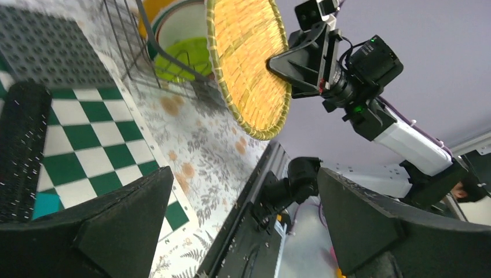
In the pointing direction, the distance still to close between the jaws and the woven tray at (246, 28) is 18.1 cm.
